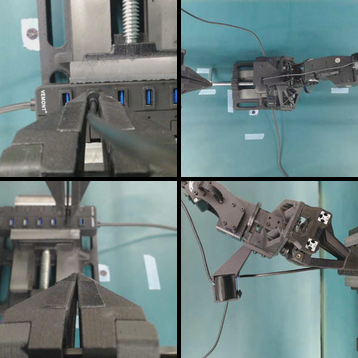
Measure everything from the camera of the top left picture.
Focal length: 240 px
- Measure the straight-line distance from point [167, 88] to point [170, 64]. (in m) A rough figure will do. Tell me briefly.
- roughly 0.02 meters
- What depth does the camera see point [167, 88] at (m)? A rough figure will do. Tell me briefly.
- About 0.18 meters from the camera.
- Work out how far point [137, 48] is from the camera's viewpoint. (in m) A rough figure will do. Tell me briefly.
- Somewhere near 0.19 meters.
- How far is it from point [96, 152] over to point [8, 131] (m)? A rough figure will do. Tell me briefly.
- 0.10 meters
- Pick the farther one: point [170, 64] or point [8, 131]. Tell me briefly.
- Point [8, 131], it's more distant.
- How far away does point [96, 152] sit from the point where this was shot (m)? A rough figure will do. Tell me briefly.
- Maybe 0.19 meters.
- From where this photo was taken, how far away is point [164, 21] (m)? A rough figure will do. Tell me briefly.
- Looks like 0.20 meters.
